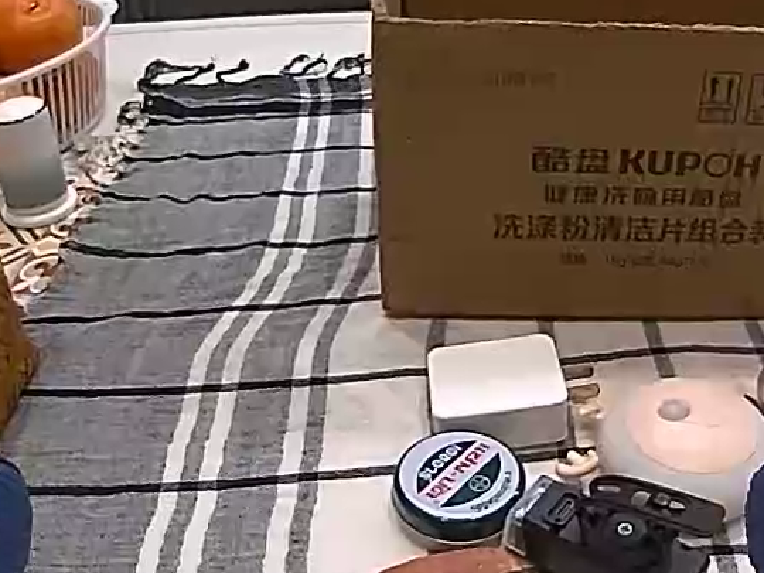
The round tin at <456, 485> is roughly 4.8 centimeters across.
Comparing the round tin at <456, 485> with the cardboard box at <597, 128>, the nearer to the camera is the round tin.
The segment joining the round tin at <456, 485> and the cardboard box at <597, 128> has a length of 15.6 centimeters.
